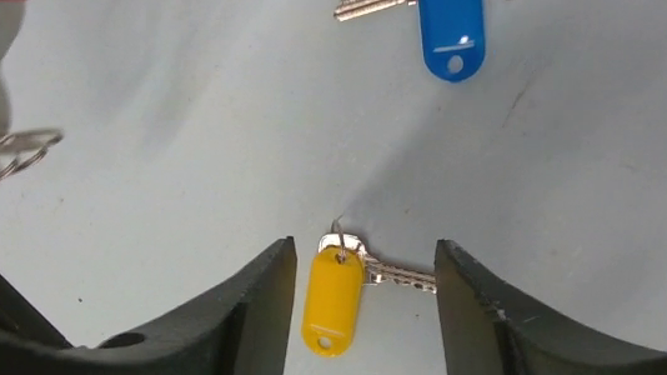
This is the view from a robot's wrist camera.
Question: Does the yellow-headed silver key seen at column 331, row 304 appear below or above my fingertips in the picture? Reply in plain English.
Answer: In the picture, the yellow-headed silver key seen at column 331, row 304 is below the fingertips.

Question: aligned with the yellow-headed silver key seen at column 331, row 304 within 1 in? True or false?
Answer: false

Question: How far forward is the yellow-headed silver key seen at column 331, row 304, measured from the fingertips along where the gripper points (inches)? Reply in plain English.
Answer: About 0.3 in.

